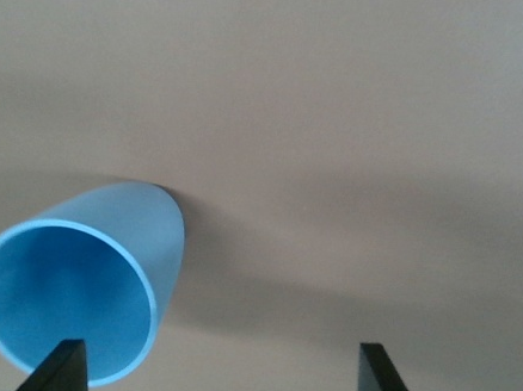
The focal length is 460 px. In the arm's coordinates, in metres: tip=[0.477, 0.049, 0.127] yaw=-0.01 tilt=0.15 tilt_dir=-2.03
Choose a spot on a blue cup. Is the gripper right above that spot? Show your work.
Blue cup: pixel (88, 270)
Going straight down, the gripper lands at: (251, 229)
Offset right in the picture: about -0.091 m
Offset up in the picture: about -0.013 m
Picture right, in the arm's axes = (cos(yaw), sin(yaw)) = (cos(-0.01), sin(-0.01)) = (1.000, -0.010)
Picture up, in the arm's axes = (-sin(yaw), cos(yaw)) = (0.010, 1.000)
Move = offset right * picture right + offset up * picture up = -0.091 * (1.000, -0.010) + (-0.013) * (0.010, 1.000) = (-0.091, -0.012) m
New position = tip + move = (0.477, 0.049) + (-0.091, -0.012) = (0.386, 0.037) m
Length of the move = sqrt((-0.091)^2 + (-0.012)^2) = 0.092 m
Lined up (within 0.02 m)? 0.092 >= 0.02, so no
